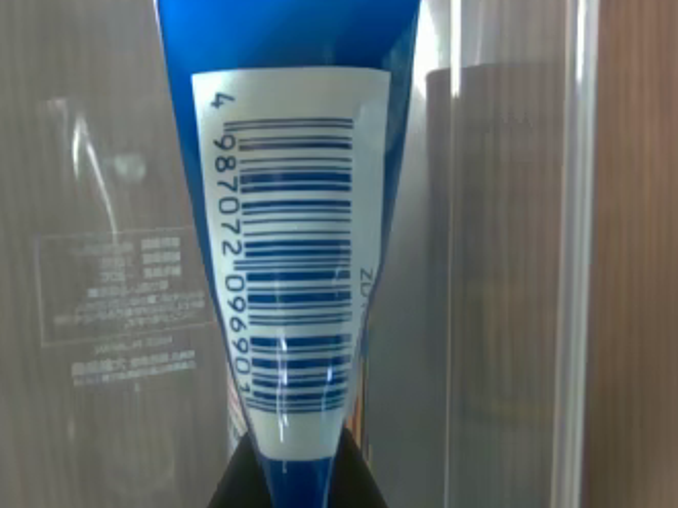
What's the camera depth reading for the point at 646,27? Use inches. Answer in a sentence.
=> The camera depth at the point at 646,27 is 10.6 inches.
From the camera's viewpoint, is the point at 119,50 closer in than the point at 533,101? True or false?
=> True
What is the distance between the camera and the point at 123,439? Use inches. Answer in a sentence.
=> The camera depth at the point at 123,439 is 7.4 inches.
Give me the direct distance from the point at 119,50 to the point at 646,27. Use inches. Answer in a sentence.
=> The distance from the point at 119,50 to the point at 646,27 is 8.1 inches.
